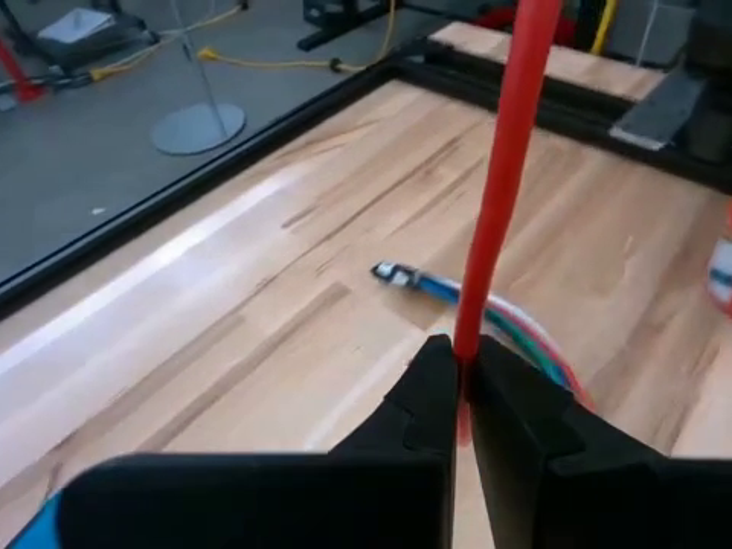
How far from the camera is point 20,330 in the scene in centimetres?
40.4

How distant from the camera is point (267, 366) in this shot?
0.35 meters

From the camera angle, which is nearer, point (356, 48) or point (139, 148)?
point (139, 148)

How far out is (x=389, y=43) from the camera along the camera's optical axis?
106.66 inches

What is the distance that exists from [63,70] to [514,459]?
3401 mm

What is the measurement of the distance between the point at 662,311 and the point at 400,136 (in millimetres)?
315

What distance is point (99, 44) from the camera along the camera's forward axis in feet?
9.53

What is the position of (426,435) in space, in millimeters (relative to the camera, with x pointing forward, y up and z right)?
(64, -21, 8)

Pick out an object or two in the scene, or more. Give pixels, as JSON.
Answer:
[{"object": "red cord", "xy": [465, 354]}]

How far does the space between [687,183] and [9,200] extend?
239.0cm

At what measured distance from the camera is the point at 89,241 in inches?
17.44

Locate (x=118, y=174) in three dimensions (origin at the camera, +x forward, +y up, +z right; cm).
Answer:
(212.4, 41.1, -101.6)

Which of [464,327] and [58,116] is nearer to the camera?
[464,327]

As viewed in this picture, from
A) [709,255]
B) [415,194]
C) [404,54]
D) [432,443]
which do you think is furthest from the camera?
[404,54]

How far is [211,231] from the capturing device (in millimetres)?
459

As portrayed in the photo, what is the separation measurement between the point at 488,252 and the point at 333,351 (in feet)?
0.90

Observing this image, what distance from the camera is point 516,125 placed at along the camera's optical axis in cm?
7.7

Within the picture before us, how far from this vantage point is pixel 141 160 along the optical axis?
2179mm
